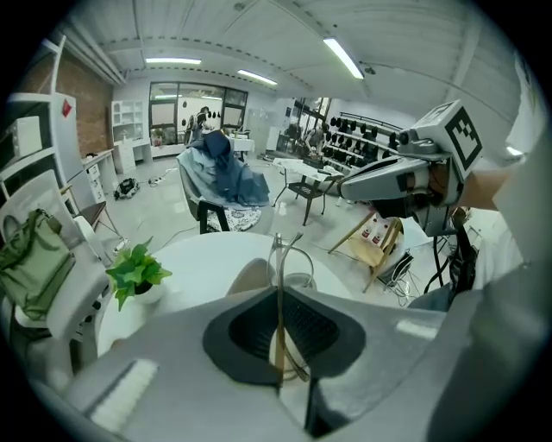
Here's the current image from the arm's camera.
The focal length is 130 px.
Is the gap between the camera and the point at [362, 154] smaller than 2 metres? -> No.
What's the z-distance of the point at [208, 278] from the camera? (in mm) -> 219 millimetres.
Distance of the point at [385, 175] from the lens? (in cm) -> 10.4 centimetres.
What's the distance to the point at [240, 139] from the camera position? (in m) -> 2.086 metres.
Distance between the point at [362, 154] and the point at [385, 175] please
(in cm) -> 339.0 centimetres.
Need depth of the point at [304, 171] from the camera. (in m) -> 1.232 metres.
